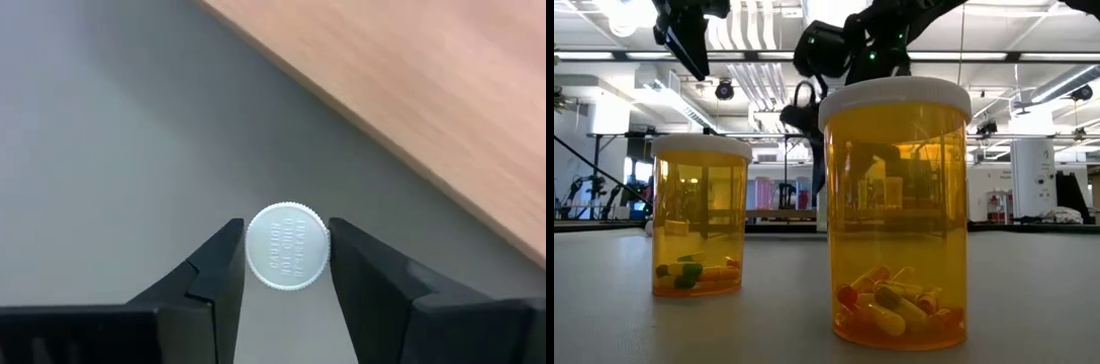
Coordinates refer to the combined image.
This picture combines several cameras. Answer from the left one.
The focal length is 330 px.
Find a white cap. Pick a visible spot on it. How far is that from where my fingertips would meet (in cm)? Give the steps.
Where the fingertips would meet: at (293, 237), depth ≈ 10.9 cm
White cap: at (287, 246), depth ≈ 9.5 cm
Forward = object depth − fingertip depth = 9.5 − 10.9 = -1.4 cm
Right of the fingertips ≈ -0.3 cm
Down from the fingertips ≈ 0.0 cm
Distance = √(forward² + right² + down²) = √((-1.4)² + (-0.3)² + 0.0²) = 1.4 cm
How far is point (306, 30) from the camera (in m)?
0.13
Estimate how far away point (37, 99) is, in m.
0.20
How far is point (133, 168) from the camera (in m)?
0.18
